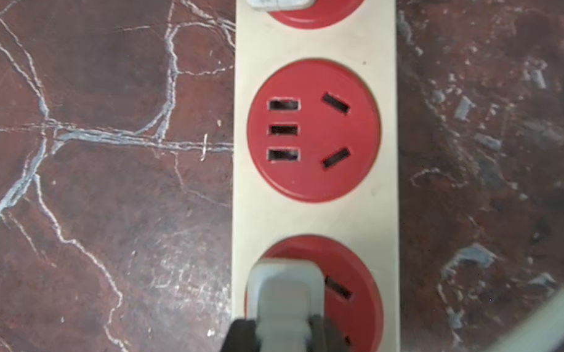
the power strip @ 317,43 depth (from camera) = 4.4in.
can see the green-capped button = False.
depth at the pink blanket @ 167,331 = Not visible.
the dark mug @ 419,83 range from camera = No dark mug in view.
